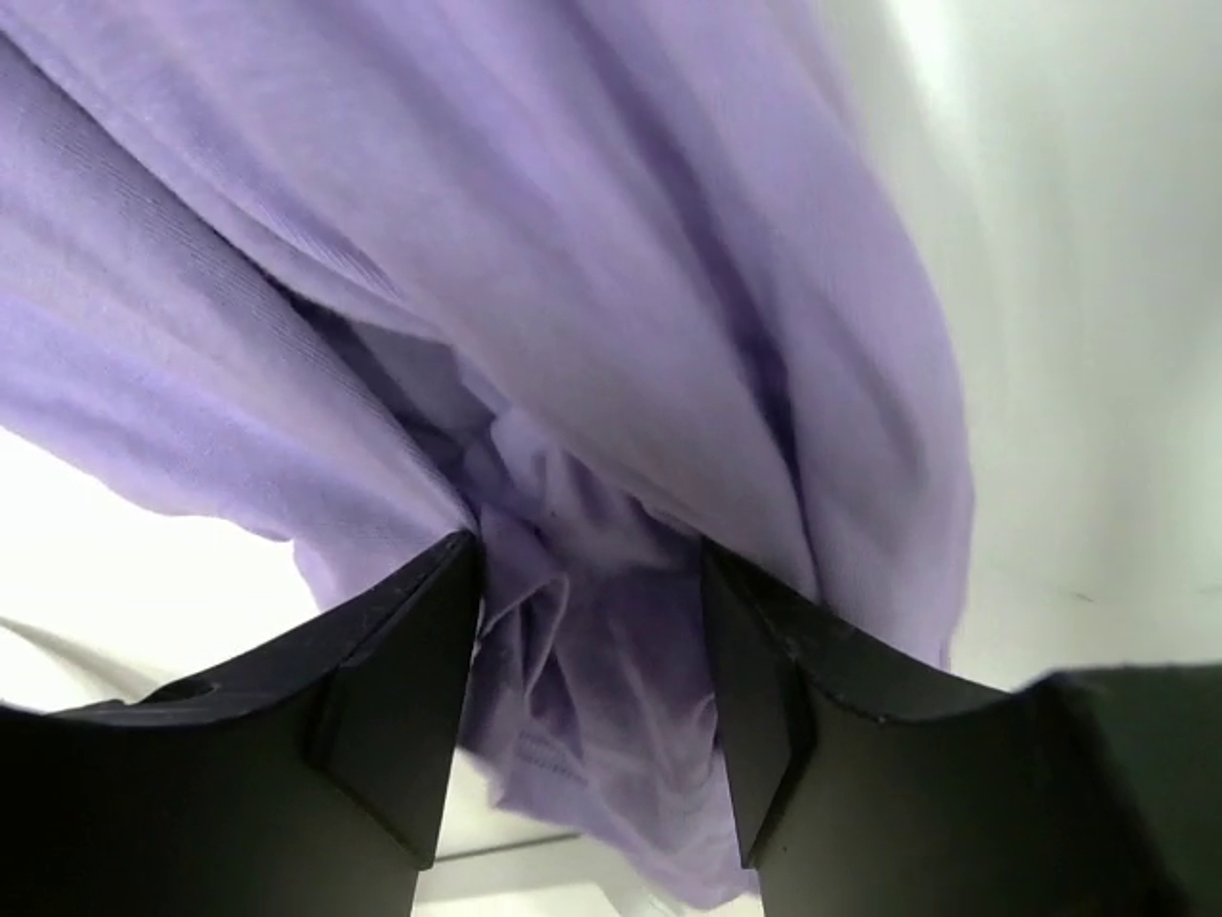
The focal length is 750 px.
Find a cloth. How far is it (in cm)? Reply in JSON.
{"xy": [371, 277], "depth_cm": 12.7}
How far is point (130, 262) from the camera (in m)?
0.13
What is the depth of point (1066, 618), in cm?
16.5
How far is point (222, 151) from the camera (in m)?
0.12
